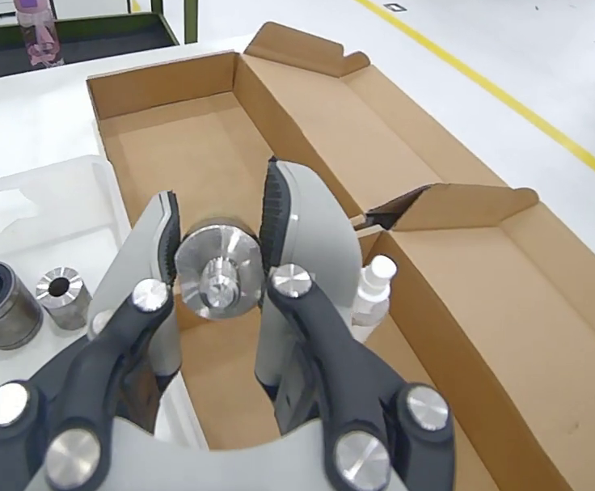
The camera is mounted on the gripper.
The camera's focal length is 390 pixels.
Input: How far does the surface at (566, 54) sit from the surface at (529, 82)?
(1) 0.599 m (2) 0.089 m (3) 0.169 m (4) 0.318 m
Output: (1) 0.599 m
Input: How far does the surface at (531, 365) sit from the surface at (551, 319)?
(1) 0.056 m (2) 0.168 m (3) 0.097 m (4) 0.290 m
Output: (3) 0.097 m
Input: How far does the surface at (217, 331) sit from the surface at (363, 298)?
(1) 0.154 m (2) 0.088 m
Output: (1) 0.154 m
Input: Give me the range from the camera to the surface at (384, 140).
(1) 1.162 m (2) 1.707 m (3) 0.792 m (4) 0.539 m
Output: (4) 0.539 m
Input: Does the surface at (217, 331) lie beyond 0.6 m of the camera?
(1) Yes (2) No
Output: (2) No
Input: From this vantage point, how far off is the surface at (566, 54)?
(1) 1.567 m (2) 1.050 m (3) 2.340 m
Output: (3) 2.340 m
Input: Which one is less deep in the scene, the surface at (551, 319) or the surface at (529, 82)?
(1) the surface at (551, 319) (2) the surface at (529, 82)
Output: (1) the surface at (551, 319)
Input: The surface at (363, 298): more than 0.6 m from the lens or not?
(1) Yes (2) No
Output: (2) No
